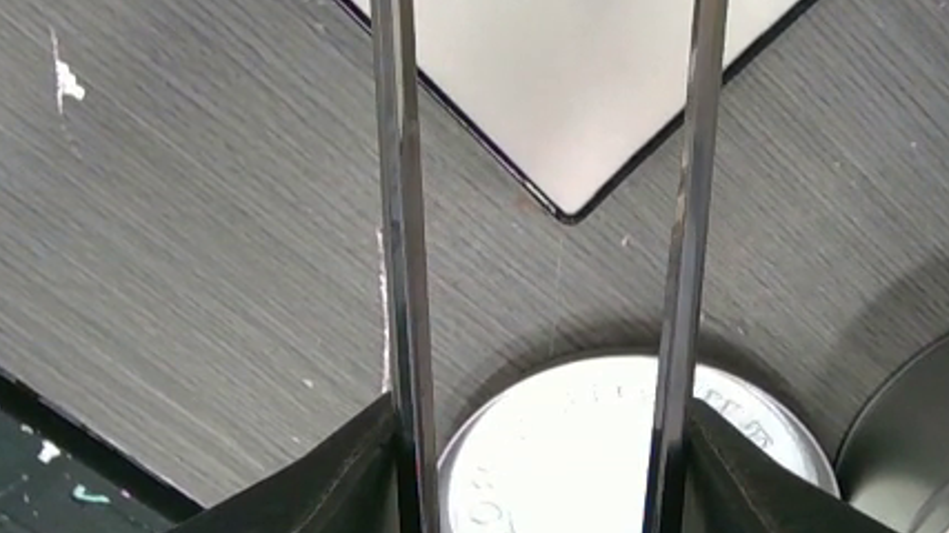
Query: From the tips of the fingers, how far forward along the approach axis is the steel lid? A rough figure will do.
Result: 6 centimetres
